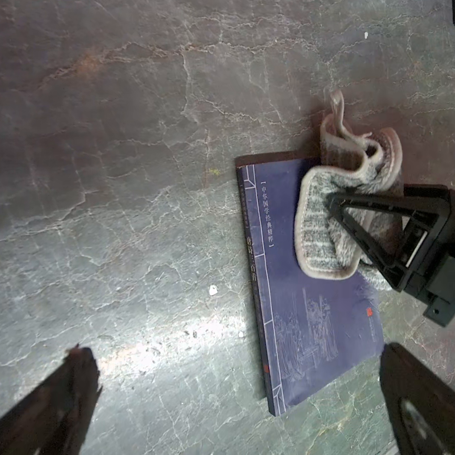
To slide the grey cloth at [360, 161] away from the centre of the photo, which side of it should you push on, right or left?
left
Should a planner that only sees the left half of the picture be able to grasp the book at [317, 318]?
no
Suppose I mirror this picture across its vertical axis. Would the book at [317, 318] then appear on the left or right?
left
